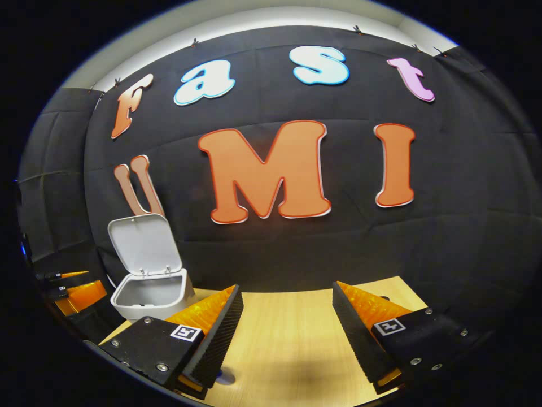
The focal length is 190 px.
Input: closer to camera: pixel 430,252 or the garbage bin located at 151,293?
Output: garbage bin located at 151,293
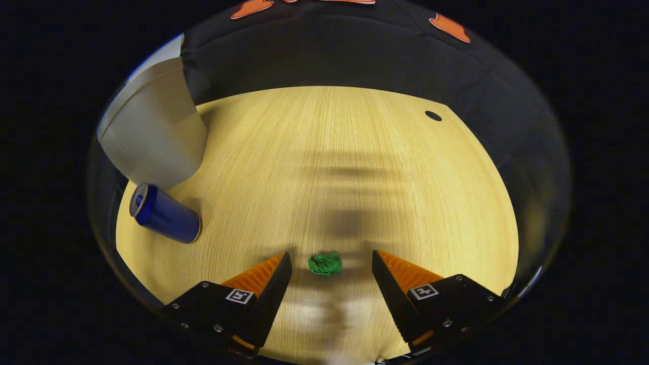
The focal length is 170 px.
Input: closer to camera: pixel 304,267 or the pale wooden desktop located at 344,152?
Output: pixel 304,267
